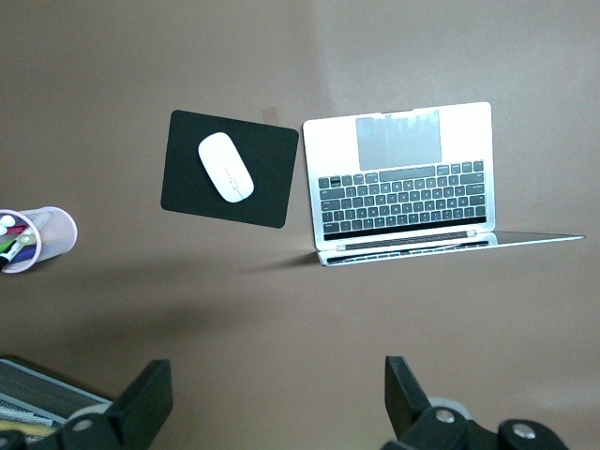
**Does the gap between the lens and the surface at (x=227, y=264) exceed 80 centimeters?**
nope

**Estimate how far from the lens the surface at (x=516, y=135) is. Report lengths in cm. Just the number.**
59.1

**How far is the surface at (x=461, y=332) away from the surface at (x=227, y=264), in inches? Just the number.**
16.7

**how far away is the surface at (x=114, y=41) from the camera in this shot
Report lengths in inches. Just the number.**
22.2

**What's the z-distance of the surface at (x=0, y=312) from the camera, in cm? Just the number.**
62.0

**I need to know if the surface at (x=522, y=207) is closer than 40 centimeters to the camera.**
nope

